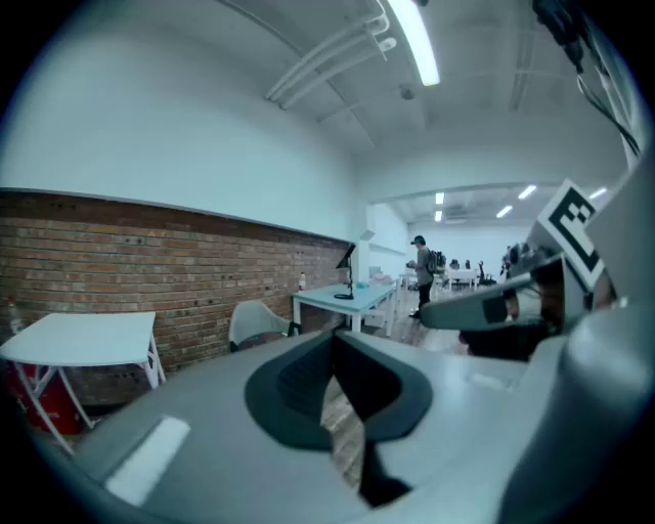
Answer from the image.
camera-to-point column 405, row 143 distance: 6.6 ft.
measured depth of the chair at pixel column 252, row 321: 3.4 ft.
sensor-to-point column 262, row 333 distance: 3.5 ft.
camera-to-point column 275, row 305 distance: 4.7 ft.
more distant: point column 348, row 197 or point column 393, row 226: Point column 393, row 226.
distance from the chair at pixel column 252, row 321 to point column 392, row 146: 10.1 ft.
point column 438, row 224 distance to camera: 19.0 ft.
